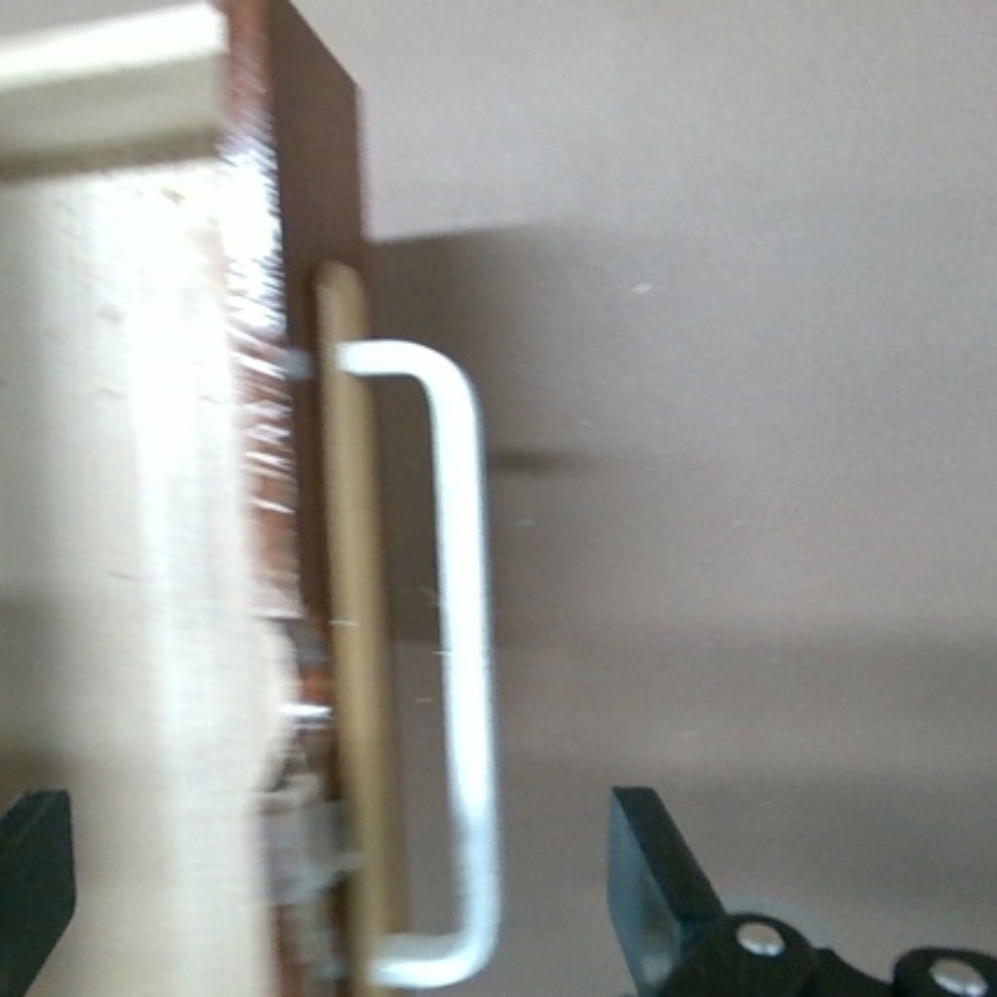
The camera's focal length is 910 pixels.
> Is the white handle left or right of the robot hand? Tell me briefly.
Right, no doubt.
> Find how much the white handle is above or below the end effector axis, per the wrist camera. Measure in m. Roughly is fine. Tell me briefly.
Roughly 0.07 metres down.
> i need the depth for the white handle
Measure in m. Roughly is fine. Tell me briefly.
Looks like 0.24 metres.
